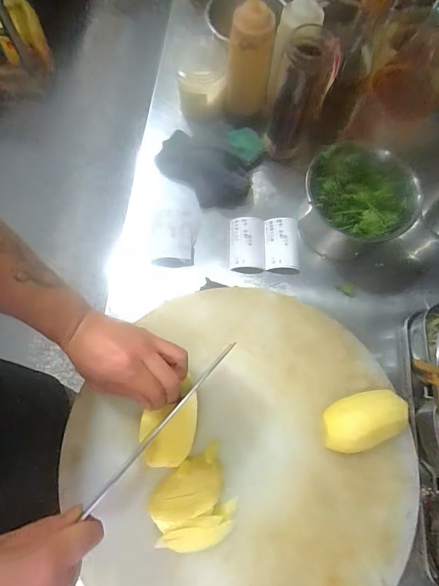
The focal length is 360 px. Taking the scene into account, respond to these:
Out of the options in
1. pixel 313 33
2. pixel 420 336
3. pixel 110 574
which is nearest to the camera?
pixel 110 574

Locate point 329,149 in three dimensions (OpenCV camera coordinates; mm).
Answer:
(150, -195, 487)

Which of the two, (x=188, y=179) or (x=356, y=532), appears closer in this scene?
(x=356, y=532)

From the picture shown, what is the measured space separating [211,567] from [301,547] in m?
0.102

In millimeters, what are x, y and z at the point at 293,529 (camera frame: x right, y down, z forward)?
(84, 266, 401)

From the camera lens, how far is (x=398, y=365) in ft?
1.637

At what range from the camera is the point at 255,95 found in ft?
1.775

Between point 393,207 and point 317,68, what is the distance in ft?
0.674

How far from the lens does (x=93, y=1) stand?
6.760ft

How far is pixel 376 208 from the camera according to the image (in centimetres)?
49.3

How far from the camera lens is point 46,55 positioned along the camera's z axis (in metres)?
1.734

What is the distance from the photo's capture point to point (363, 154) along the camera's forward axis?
1.597 feet

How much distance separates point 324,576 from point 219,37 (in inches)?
29.16

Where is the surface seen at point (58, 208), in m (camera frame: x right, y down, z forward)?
(-0.659, -0.346, 1.465)

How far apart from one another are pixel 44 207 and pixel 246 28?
1.231 meters

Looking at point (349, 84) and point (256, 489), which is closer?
point (256, 489)

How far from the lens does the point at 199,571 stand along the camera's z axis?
1.269 ft

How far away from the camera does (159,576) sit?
378 mm

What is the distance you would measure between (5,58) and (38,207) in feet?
2.633

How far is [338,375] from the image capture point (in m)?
0.443

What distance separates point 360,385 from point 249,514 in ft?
0.649

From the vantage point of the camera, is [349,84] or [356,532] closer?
[356,532]

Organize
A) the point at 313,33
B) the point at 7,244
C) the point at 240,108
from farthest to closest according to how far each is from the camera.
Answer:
the point at 240,108 > the point at 313,33 > the point at 7,244
